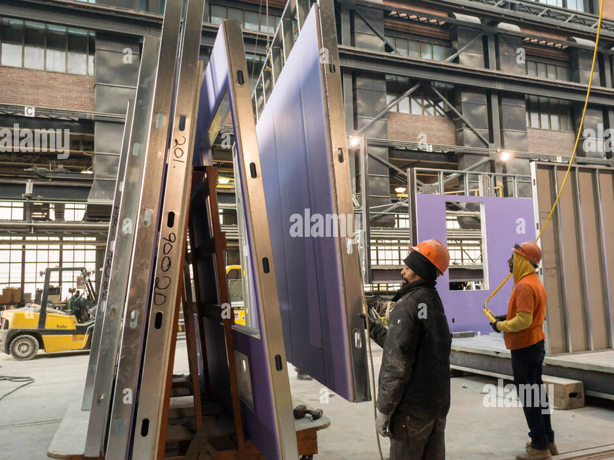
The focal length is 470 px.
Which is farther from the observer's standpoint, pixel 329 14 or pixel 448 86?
pixel 448 86

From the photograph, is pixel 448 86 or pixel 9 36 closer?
pixel 9 36

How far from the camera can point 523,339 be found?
161 inches

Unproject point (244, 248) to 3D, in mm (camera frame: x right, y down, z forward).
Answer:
(-783, 241, 5930)

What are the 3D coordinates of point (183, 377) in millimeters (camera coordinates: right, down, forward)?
(-1447, 1740, 5420)

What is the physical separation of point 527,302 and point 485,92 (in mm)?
18546

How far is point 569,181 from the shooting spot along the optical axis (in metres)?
7.21

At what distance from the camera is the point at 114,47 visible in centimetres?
1621

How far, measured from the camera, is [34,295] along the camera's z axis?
2101cm

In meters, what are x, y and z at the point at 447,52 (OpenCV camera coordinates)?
(6.36, -7.96, 21.23)

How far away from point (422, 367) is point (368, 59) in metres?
17.5

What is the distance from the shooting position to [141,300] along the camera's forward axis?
273cm

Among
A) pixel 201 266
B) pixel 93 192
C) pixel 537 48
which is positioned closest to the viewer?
pixel 201 266

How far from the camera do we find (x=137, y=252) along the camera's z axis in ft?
9.08

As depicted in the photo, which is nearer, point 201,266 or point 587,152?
point 201,266

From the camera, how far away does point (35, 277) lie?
21869 millimetres

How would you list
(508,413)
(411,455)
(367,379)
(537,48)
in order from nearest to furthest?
(411,455) → (367,379) → (508,413) → (537,48)

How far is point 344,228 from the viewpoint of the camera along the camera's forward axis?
3168 millimetres

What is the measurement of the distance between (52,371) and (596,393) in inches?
389

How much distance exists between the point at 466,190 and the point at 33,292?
19.2m

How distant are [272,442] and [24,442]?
3.67 meters

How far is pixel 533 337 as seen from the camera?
406cm

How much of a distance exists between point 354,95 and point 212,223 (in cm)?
1618
